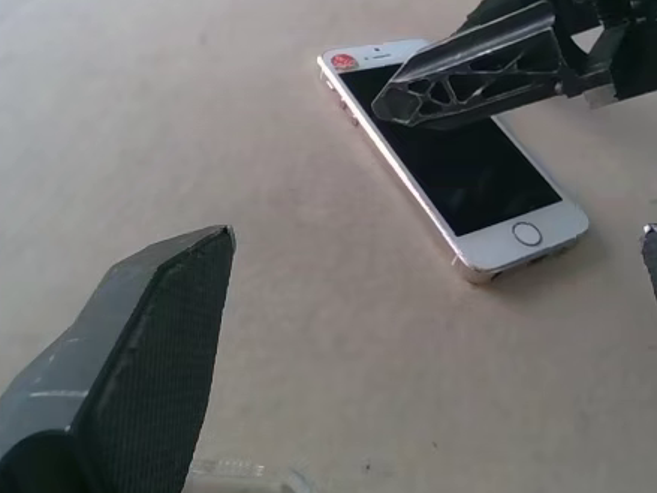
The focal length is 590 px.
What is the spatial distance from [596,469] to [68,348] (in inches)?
5.53

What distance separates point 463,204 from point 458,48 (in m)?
0.051

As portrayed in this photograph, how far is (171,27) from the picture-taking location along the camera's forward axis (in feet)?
0.786

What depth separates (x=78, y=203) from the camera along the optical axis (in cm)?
18.1

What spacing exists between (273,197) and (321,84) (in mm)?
64

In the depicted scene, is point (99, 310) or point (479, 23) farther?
point (479, 23)

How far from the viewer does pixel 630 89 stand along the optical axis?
163 mm

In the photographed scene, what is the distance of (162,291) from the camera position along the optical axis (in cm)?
7.5

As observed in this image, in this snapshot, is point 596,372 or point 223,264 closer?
point 223,264

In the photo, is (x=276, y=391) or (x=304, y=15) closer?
(x=276, y=391)

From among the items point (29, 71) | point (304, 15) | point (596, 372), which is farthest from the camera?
point (304, 15)

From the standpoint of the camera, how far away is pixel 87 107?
0.673 feet

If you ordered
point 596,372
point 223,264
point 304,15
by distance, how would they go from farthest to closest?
point 304,15 → point 596,372 → point 223,264

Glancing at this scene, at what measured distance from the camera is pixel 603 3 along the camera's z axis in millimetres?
157

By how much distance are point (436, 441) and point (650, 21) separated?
0.421 ft

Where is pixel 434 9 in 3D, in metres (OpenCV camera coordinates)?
(0.052, -0.117, 0.281)

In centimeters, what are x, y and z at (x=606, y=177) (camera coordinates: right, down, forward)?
(11.2, -2.8, 22.7)

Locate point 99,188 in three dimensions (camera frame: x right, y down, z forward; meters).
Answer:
(-0.069, -0.018, 0.185)

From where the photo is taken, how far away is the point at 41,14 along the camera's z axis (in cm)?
23.1

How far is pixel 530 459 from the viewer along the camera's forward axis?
6.04 inches

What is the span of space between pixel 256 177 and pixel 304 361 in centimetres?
6.8

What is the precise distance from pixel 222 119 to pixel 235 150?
17mm

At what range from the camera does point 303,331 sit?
167 millimetres
